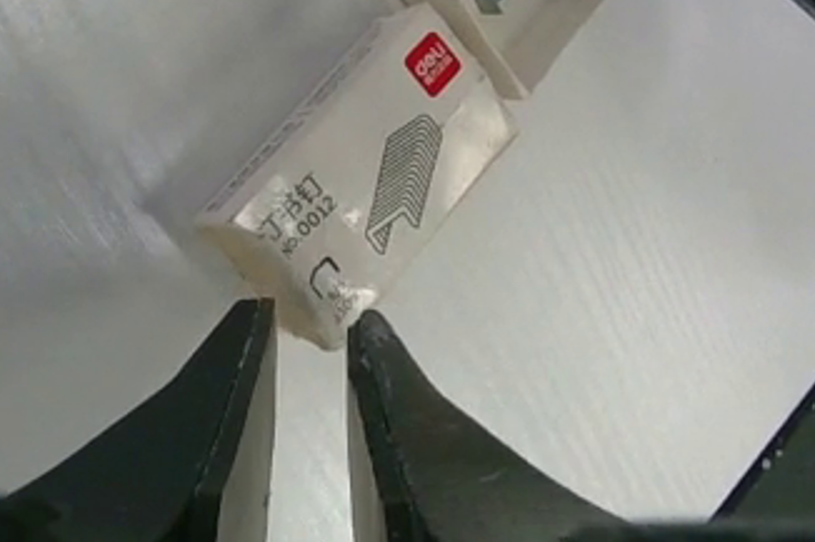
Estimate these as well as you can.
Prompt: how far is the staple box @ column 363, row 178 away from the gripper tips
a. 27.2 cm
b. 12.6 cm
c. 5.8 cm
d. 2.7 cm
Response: d.

